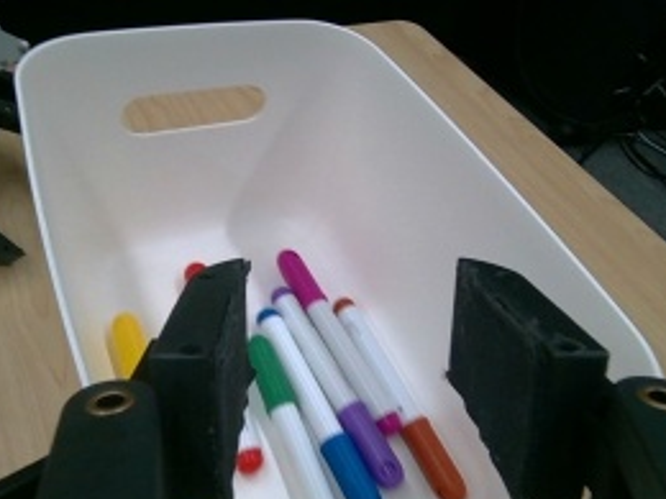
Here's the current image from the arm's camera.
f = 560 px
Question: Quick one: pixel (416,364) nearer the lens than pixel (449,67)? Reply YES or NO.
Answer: YES.

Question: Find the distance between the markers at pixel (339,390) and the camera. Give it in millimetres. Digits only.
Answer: 297

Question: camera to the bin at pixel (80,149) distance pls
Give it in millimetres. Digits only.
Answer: 286

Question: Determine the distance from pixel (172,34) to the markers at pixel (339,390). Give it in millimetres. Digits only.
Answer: 201

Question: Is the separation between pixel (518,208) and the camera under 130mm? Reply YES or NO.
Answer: NO.

